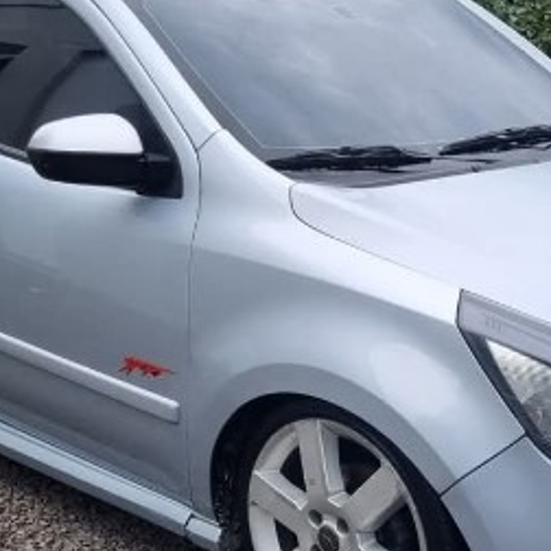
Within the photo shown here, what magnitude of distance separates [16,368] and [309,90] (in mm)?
1146

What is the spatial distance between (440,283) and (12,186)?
1.42 meters

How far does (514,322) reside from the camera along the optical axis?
283cm

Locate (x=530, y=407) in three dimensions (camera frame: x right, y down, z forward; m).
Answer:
(0.51, 0.26, 2.76)

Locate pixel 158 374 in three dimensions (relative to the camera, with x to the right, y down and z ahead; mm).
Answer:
(-292, 249, 3460)

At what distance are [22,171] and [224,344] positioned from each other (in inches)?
36.0

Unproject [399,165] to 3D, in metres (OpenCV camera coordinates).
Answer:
(0.31, -0.27, 3.45)

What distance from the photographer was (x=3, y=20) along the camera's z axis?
4072mm

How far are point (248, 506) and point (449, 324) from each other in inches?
31.1

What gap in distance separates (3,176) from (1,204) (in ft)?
0.27

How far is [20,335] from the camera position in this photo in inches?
152

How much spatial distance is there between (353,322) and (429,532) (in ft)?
1.56

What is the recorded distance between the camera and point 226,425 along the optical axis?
10.9 feet

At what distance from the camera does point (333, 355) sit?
3.02 m

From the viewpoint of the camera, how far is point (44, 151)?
336 cm

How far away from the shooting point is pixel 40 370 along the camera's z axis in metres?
3.82

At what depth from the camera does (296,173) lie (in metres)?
3.33

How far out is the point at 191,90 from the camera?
349 cm
